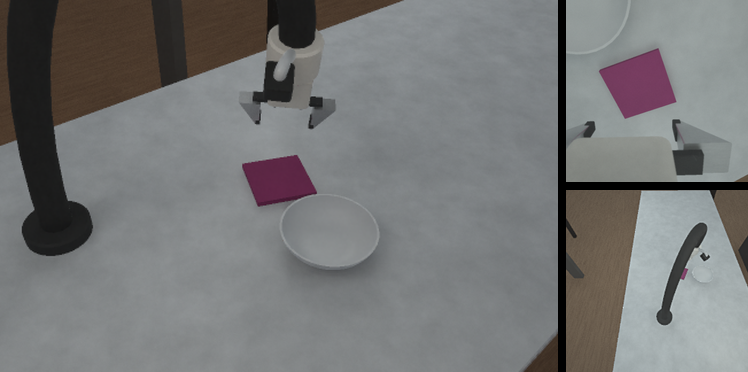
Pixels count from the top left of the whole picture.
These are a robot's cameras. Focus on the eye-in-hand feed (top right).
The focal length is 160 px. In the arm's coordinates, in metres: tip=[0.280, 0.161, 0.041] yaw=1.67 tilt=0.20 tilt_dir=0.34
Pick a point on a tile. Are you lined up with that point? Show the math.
Tile: at (639, 84)
Where the gripper would land: (637, 73)
Offset right in the image ≈ 0.002 m
Offset up in the image ≈ -0.017 m
Image right, in the arm's axes = (cos(yaw), sin(yaw)) = (cos(1.67), sin(1.67)) = (-0.099, 0.995)
Image up, in the arm's axes = (-sin(yaw), cos(yaw)) = (-0.995, -0.099)
Move = offset right * image right + offset up * image up = 0.002 * (-0.099, 0.995) + (-0.017) * (-0.995, -0.099) = (0.017, 0.004) m
Target = tip + move = (0.280, 0.161) + (0.017, 0.004) = (0.297, 0.165) m
Distance to move = sqrt(0.017^2 + 0.004^2) = 0.017 m
Lined up (within 0.02 m)? 0.017 < 0.02, so yes
